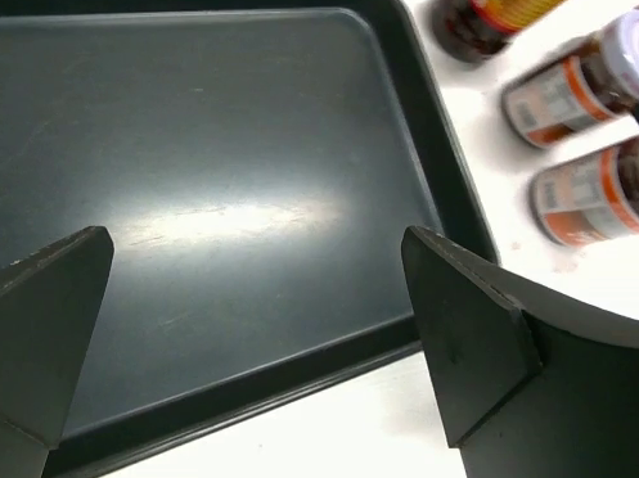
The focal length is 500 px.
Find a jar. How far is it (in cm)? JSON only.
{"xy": [630, 61], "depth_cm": 29.4}
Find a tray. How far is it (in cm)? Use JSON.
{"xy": [244, 121], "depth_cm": 29.6}
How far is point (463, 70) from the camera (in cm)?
37.7
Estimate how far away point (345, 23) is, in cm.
34.7
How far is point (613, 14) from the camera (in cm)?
47.5
